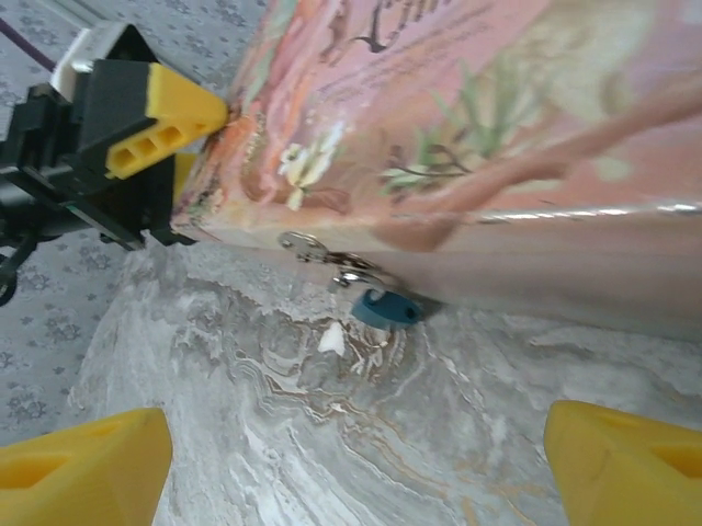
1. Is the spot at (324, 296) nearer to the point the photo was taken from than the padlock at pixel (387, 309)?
no
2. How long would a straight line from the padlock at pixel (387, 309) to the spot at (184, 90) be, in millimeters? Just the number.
145
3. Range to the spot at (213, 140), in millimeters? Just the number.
228
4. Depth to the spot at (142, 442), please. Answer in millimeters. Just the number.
83
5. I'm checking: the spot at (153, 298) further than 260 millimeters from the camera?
yes
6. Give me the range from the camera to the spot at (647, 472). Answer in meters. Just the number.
0.063
